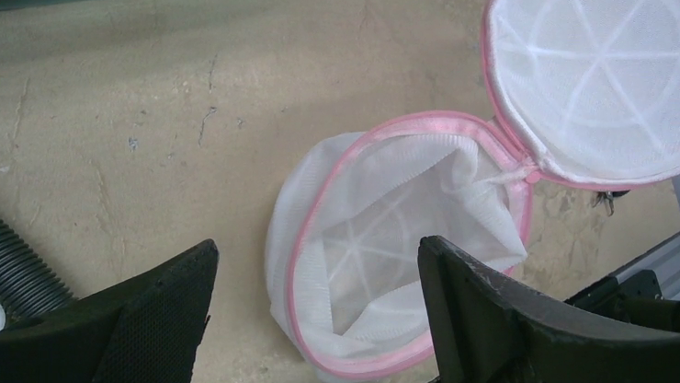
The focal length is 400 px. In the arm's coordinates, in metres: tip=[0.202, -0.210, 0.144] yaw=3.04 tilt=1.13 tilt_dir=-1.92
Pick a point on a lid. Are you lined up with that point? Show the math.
Lid: pixel (606, 26)
Spot straight below the gripper: (236, 256)
Error right in the picture: about 0.166 m
Error up in the picture: about 0.129 m
Picture right, in the arm's axes = (cos(yaw), sin(yaw)) = (cos(3.04), sin(3.04)) = (-0.995, 0.101)
Picture up, in the arm's axes = (-sin(yaw), cos(yaw)) = (-0.101, -0.995)
Move = error right * picture right + error up * picture up = 0.166 * (-0.995, 0.101) + 0.129 * (-0.101, -0.995) = (-0.178, -0.112) m
New position = tip + move = (0.202, -0.210) + (-0.178, -0.112) = (0.024, -0.322) m
Distance to move = sqrt((-0.178)^2 + (-0.112)^2) = 0.210 m
Lined up (within 0.02 m)? 0.210 >= 0.02, so no
